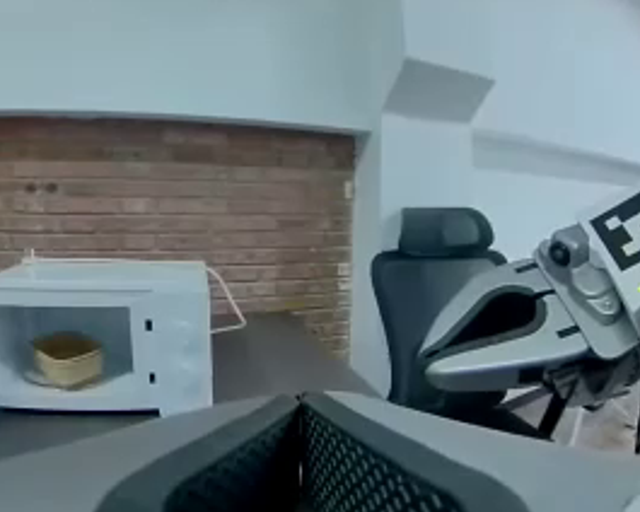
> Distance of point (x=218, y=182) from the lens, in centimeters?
Approx. 120.0 centimeters.
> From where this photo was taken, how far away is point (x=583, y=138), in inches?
Approx. 70.5 inches.
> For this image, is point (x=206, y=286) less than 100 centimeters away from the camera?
Yep.
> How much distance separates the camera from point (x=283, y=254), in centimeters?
Approx. 132.8 centimeters.
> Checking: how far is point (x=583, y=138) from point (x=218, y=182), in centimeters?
Approx. 200.9 centimeters.
